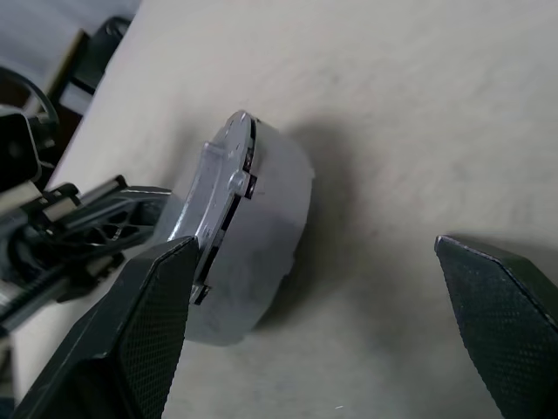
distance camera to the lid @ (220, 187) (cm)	10.8
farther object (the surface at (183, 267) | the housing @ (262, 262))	housing @ (262, 262)
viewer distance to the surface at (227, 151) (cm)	11.6
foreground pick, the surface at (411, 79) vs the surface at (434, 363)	surface at (434, 363)
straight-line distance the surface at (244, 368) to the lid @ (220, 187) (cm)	7.0
